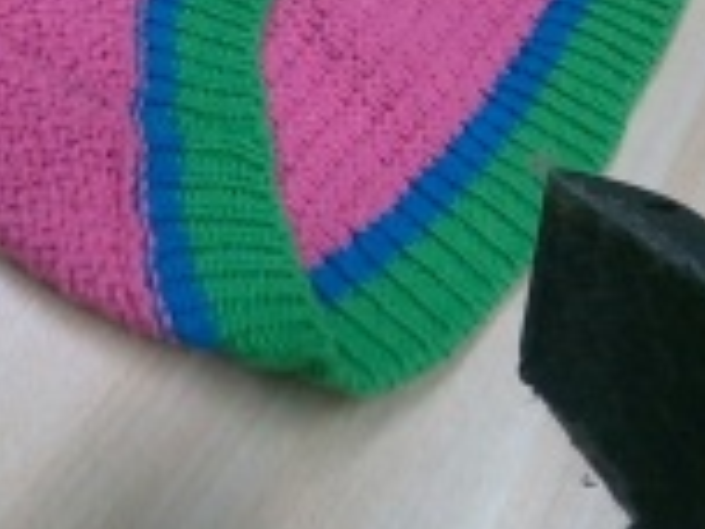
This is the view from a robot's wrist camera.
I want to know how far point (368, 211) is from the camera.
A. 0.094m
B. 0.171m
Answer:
B
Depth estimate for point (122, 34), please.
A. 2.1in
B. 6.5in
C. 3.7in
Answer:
B
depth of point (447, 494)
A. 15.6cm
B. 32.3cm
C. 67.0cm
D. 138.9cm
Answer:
A
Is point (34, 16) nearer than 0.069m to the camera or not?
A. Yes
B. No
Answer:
B
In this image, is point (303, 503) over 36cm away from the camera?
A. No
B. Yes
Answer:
A
